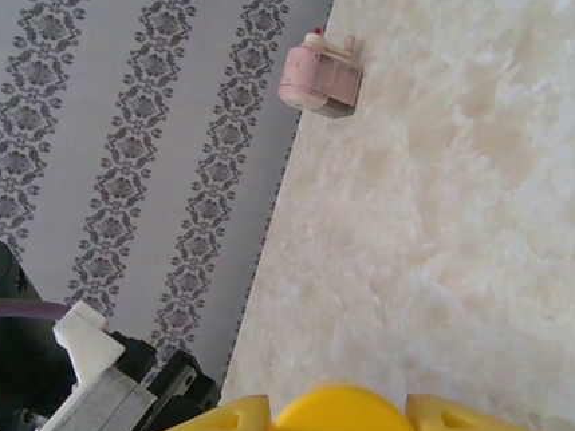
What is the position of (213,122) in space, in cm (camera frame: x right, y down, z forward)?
(-11.0, -14.0, 80.6)

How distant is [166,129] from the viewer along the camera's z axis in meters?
0.779

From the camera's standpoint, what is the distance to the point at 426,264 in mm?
470

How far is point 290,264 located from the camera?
0.700m

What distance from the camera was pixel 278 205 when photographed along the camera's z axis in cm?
77.5

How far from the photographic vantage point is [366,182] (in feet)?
1.922

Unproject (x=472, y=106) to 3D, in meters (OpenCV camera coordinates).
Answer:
(0.166, -0.098, 0.463)

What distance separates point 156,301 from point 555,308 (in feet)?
2.001

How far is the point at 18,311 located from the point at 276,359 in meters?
0.470

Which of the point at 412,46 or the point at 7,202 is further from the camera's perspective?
the point at 7,202

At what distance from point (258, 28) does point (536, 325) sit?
61.6cm

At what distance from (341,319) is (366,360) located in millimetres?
65

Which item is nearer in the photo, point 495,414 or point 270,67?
point 495,414

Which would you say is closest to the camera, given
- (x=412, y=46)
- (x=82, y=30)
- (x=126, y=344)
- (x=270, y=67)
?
(x=126, y=344)

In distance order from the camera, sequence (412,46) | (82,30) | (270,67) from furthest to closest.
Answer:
1. (270,67)
2. (82,30)
3. (412,46)

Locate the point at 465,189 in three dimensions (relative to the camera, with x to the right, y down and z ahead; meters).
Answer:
(0.155, -0.023, 0.448)

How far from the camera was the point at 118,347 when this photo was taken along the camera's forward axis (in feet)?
0.712

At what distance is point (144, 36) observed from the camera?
74.4cm

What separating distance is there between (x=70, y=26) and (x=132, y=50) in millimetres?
80

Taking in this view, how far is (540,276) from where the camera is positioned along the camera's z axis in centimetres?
36.3

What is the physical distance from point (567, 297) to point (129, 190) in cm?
60.5

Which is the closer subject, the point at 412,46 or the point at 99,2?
the point at 412,46

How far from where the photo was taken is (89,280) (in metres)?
0.772
